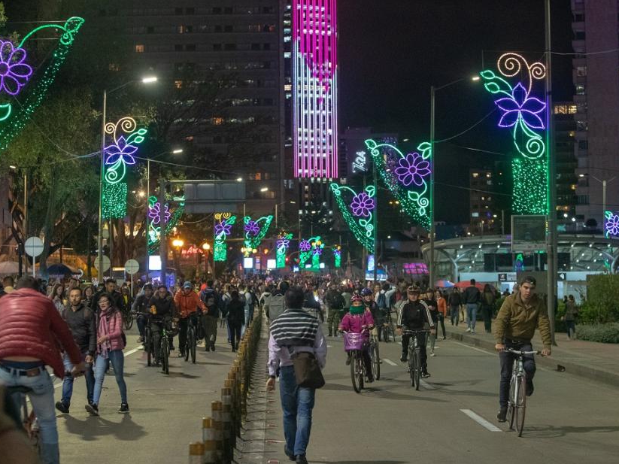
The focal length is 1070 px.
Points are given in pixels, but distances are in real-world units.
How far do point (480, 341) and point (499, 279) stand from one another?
99.7ft

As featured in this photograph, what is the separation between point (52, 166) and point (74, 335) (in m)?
27.6

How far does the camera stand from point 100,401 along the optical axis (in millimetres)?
16195

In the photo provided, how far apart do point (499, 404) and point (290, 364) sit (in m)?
6.23

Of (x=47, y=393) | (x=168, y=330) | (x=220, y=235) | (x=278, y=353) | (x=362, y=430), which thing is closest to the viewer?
(x=47, y=393)

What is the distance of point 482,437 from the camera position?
12.5m

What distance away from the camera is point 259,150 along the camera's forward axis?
63.1m

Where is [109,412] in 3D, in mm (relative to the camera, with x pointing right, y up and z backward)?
(-2776, -2504, -14781)

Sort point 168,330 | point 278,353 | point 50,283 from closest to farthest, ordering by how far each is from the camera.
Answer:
point 278,353, point 168,330, point 50,283

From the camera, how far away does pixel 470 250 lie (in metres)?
65.3

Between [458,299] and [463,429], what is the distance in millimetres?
28958

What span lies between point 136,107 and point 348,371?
2698 cm

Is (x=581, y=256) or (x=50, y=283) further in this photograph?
(x=581, y=256)

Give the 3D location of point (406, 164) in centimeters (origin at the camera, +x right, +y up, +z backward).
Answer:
(390, 272, -4288)

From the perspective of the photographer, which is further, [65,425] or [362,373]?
[362,373]

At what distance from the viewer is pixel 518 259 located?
4820 cm

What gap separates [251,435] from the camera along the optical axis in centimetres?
1272

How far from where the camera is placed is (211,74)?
57.1 meters

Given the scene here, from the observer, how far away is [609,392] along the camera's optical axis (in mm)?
17930

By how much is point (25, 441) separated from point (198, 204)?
4221 cm

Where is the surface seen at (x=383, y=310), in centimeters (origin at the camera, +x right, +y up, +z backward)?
(221, -237, -3195)

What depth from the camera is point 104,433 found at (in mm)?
12711

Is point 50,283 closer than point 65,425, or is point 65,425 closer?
point 65,425
